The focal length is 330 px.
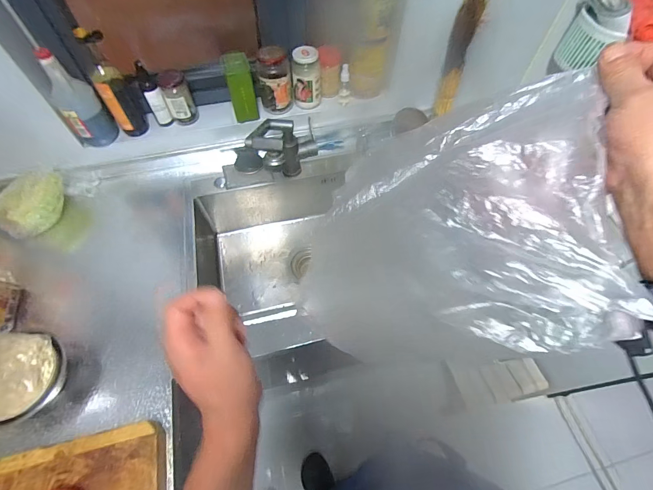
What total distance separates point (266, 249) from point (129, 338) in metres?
0.430

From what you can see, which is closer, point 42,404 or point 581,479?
point 42,404

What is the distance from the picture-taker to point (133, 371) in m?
0.660

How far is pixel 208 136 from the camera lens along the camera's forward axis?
0.889 m

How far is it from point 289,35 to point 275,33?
0.118 ft

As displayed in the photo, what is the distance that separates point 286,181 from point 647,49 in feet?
2.506

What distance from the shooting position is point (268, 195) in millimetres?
957

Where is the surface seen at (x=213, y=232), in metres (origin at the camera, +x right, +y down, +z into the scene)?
(-0.342, -0.038, 1.005)

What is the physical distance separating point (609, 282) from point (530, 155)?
106 mm

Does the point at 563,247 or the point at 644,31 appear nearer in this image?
the point at 563,247

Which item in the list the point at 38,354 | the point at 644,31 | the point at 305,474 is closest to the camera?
the point at 644,31

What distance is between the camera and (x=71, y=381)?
66.4cm

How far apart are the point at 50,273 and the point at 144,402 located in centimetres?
54.0

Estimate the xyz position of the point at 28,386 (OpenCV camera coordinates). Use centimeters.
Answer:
(-51.9, 24.7, 57.8)

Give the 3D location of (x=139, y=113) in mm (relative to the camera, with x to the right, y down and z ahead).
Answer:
(-462, -326, 823)

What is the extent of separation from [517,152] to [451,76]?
0.713 m

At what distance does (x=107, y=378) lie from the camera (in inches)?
26.43

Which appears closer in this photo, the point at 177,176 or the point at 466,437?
the point at 177,176

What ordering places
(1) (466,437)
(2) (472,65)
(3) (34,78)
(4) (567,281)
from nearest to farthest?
(4) (567,281), (3) (34,78), (2) (472,65), (1) (466,437)

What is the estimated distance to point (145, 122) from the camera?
0.844 m

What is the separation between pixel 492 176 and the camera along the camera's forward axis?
0.264m

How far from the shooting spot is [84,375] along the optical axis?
67.4 centimetres

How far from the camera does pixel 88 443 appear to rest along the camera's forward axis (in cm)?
57.0
